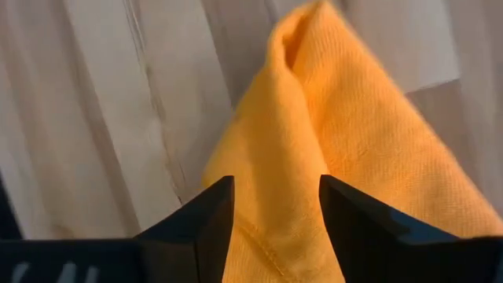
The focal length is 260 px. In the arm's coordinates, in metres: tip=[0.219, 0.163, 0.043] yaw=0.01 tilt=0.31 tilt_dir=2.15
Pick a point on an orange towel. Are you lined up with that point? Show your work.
Orange towel: pixel (369, 149)
Spot straight below the gripper: (284, 171)
Gap right in the image: about 0.045 m
Gap up in the image: about 0.012 m
Image right, in the arm's axes = (cos(yaw), sin(yaw)) = (cos(0.01), sin(0.01)) = (1.000, 0.010)
Image up, in the arm's axes = (-sin(yaw), cos(yaw)) = (-0.010, 1.000)
Move = gap right * image right + gap up * image up = 0.045 * (1.000, 0.010) + 0.012 * (-0.010, 1.000) = (0.045, 0.012) m
Target = tip + move = (0.219, 0.163) + (0.045, 0.012) = (0.264, 0.175) m
Distance to move = sqrt(0.045^2 + 0.012^2) = 0.047 m
Lined up (within 0.02 m)? 0.047 >= 0.02, so no
